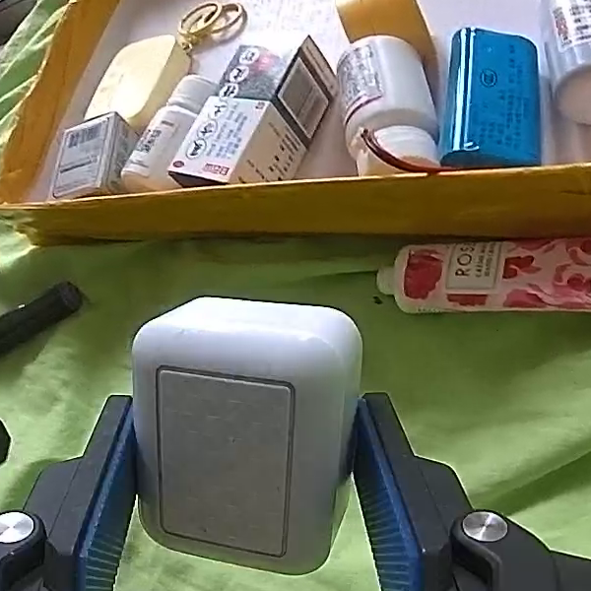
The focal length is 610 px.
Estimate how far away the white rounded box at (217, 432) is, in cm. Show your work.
Real size ~ 3.8 cm
Opposite edges: (133, 426), (353, 444)
Size in pixels = sqrt((353 - 133)**2 + (444 - 426)**2) = 221 px
Depth = focal length * real size / size in pixels = 610 * 3.8 / 221 = 10.5 cm
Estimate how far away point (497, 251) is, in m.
0.184
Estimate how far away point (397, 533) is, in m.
0.078
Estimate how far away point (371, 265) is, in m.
0.217
